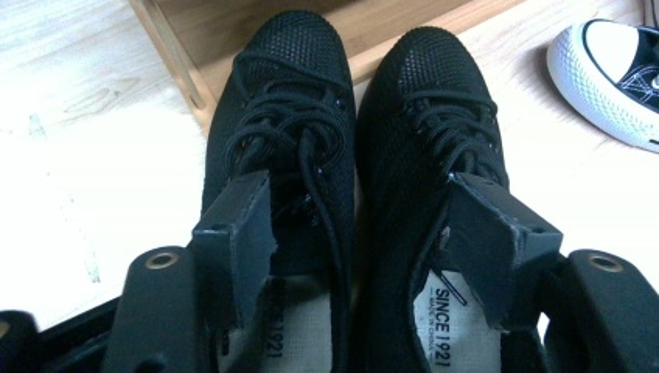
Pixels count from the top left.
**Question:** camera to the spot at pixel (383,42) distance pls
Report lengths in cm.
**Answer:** 30 cm

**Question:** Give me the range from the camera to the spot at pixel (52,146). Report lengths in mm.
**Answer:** 254 mm

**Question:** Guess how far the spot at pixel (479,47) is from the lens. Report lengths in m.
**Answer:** 0.31 m

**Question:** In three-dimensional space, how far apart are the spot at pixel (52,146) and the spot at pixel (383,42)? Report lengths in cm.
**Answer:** 28 cm

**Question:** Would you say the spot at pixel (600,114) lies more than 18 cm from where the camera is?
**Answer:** yes

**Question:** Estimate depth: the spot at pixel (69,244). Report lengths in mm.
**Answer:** 228 mm

